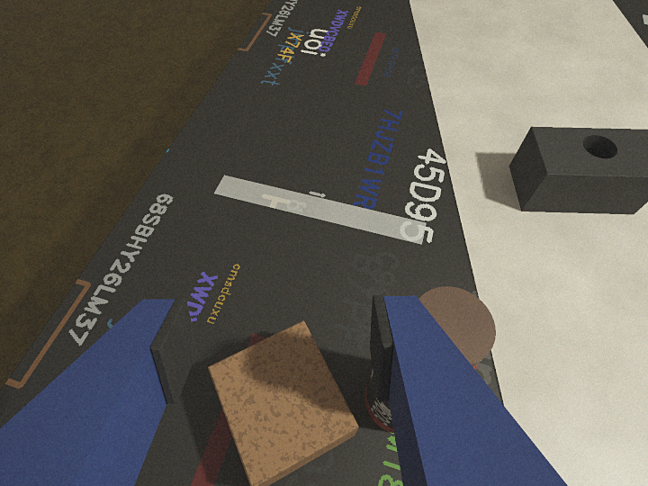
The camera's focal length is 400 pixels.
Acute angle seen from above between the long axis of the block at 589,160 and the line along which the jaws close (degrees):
3 degrees
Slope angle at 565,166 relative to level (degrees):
0 degrees
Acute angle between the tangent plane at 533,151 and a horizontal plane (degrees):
90 degrees
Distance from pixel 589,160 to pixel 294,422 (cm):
28 cm
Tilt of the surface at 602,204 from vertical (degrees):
0 degrees
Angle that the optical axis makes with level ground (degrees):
58 degrees
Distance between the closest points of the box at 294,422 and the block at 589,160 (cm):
21 cm
